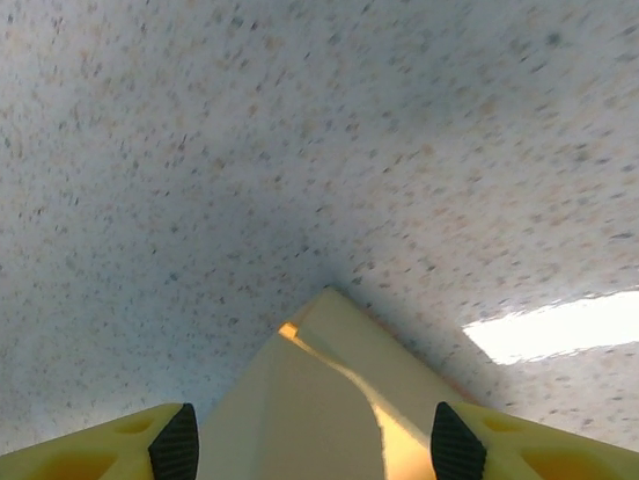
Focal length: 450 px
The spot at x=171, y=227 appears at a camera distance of 0.220 meters.
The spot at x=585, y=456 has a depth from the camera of 0.067 meters.
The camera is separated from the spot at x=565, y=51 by 0.144 meters.
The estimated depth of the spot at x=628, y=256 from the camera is 0.156 meters.
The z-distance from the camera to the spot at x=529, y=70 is 0.149 meters.
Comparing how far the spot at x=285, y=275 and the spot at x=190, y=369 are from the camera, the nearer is the spot at x=285, y=275.
